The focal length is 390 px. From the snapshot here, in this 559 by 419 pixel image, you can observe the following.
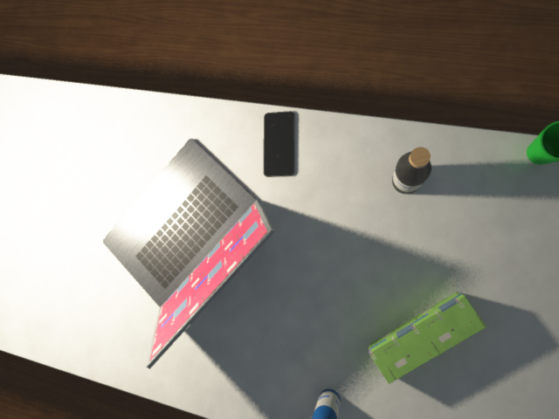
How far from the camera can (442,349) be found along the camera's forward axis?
2.362 ft

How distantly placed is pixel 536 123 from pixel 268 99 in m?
0.97

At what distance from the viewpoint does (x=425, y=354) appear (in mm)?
726

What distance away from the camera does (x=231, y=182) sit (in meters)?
0.90

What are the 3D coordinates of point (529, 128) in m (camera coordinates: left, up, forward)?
(-0.865, 0.279, 1.341)

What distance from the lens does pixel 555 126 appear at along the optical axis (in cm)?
69.9

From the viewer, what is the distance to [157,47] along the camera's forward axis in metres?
1.71

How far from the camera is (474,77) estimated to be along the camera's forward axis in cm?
139.7

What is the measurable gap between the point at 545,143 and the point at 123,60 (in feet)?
5.43

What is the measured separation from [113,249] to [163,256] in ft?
0.45

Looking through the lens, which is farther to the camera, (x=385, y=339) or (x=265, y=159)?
(x=265, y=159)

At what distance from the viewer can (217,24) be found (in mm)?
1650

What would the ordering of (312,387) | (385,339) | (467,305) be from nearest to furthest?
(467,305)
(385,339)
(312,387)

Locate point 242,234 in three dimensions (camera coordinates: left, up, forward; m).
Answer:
(0.076, -0.051, 0.794)

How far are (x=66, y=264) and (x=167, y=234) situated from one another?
0.30 meters

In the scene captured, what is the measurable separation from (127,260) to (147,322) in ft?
0.51

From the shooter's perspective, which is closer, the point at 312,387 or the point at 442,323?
the point at 442,323

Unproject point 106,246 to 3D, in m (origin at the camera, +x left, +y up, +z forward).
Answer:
(0.428, -0.092, 0.962)

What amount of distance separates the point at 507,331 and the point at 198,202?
2.305 feet

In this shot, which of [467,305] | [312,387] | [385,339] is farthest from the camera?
[312,387]

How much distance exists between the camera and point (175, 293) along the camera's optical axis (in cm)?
88.5

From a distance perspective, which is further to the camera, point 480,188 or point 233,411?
point 233,411

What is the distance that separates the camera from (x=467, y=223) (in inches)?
31.13
